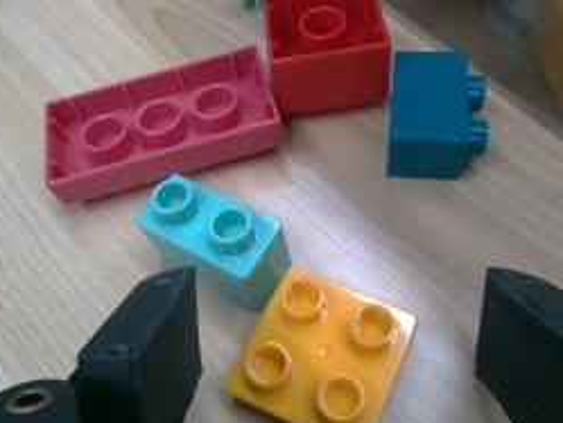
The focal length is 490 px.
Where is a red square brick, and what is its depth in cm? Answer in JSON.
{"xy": [326, 50], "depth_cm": 13.3}
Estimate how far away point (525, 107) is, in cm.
13.5
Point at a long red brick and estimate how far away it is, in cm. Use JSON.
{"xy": [161, 130], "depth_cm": 13.2}
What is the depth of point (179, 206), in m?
0.107
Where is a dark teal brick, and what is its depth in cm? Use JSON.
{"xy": [432, 114], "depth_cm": 12.2}
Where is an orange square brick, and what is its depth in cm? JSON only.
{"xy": [324, 358], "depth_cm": 10.2}
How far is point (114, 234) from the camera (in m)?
0.135
